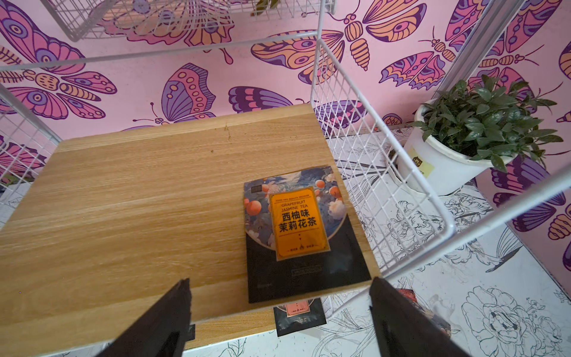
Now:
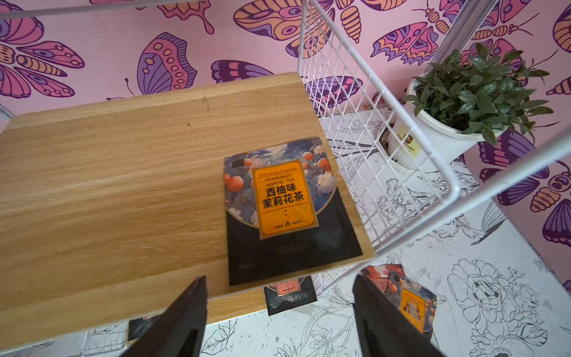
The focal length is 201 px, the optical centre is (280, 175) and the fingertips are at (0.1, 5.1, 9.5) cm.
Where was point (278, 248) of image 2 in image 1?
[293, 270]
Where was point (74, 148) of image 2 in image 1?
[112, 171]
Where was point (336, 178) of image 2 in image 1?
[346, 205]
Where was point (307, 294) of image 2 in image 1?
[317, 316]
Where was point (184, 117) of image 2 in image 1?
[208, 144]
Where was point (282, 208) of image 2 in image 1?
[296, 233]
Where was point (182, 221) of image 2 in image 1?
[206, 241]
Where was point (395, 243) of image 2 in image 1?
[404, 268]
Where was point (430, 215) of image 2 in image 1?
[430, 247]
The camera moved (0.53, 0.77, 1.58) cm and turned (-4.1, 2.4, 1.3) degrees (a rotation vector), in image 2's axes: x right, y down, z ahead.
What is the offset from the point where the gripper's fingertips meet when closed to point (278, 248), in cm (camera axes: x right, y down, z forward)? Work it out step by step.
Same point in image 1: (293, 270)
Lens distortion: small
With the camera's turn undone = (293, 270) rotated by (4.1, -2.4, -1.3) degrees = (286, 253)
Disparity in x = 286 - 278 = 8 px, too small to triangulate
Depth by eye ~ 12.3 cm
Right of the camera ~ -0.1 cm
Down from the camera ~ 4.2 cm
From the fingertips = (right, down, depth) - fingertips = (-0.1, 4.2, 12.3) - (0.1, 5.1, 9.5) = (-0.2, -0.9, 2.8) cm
Between the fingers? no
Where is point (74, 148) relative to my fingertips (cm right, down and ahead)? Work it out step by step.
Same point in image 1: (112, 171)
Lens distortion: small
With the camera's turn undone = (112, 171) rotated by (4.1, -2.4, -1.3) degrees = (96, 160)
Disparity in x = 96 - 74 = 22 px
Pixels from centre = 96 - 280 = -184 px
Depth = (focal length * move right - pixels from centre * move ahead) / disparity = (201 * 0.53 - (-184) * 1.58) / 22 = (106.53 - (-290.72)) / 22 = 397.25 / 22 = 18.1 cm
Right of the camera ~ -18.6 cm
Down from the camera ~ -2.2 cm
From the fingertips = (right, down, depth) - fingertips = (-18.6, -2.2, 18.1) - (0.1, 5.1, 9.5) = (-18.7, -7.3, 8.6) cm
Between the fingers? no
